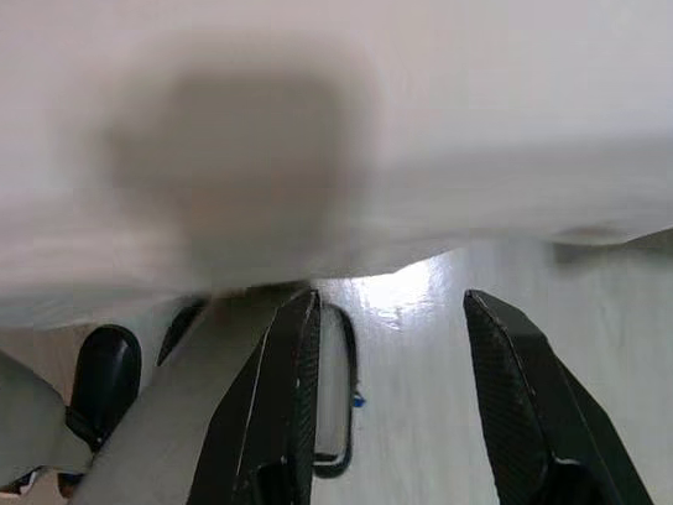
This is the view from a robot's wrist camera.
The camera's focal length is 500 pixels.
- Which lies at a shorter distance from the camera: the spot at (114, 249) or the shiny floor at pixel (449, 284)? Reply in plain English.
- The spot at (114, 249) is closer to the camera.
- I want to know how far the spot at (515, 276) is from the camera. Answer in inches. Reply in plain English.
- Looks like 24.0 inches.
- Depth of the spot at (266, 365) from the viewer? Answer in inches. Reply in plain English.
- Somewhere near 3.3 inches.
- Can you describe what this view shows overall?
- Two dark gripper fingers reach in from the bottom of the view over a pale, shiny surface. A large, blurry whitish thing with a soft shadow on it fills the top. At the lower left there are grey shapes and a rounded black object.
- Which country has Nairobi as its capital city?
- Nairobi is the capital of Kenya.
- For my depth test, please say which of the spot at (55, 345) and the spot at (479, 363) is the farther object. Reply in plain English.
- I think the spot at (55, 345).
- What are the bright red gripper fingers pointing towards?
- The gripper fingers are black, not red.
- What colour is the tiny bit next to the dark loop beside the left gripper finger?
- Blue.
